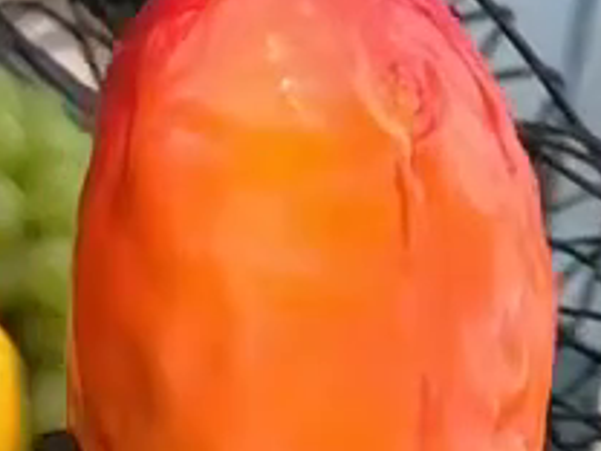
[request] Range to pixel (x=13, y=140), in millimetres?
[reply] 237 mm
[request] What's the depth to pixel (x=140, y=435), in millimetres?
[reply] 82 mm
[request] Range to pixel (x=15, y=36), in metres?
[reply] 0.329 m
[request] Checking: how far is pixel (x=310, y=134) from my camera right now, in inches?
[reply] 3.5 in
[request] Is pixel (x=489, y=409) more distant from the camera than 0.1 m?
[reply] no
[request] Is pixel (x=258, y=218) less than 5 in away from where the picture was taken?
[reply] yes
